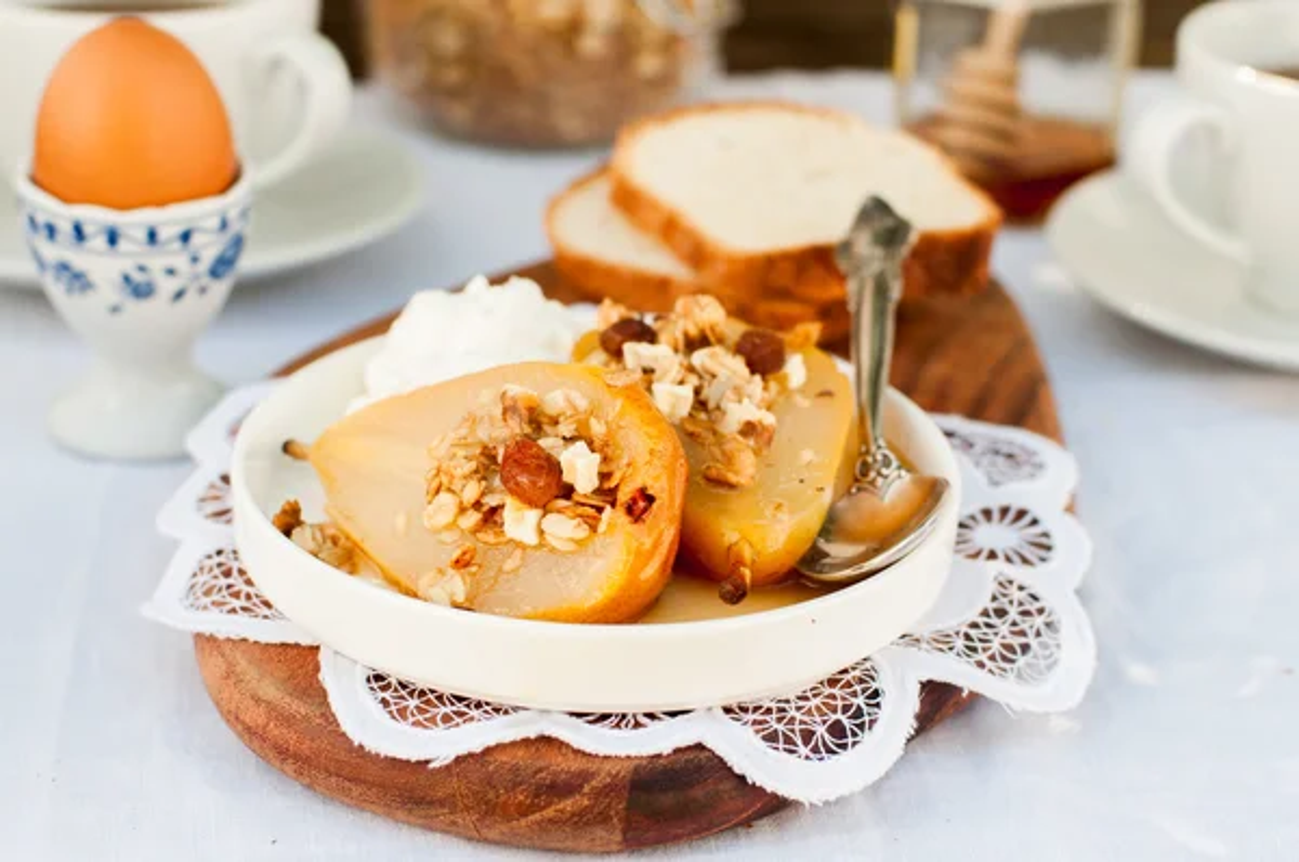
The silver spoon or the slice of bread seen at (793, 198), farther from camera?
the slice of bread

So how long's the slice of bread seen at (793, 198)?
121 mm

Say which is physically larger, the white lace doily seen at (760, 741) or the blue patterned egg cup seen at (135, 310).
the white lace doily

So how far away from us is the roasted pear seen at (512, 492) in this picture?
513 mm

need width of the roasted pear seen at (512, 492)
52 mm

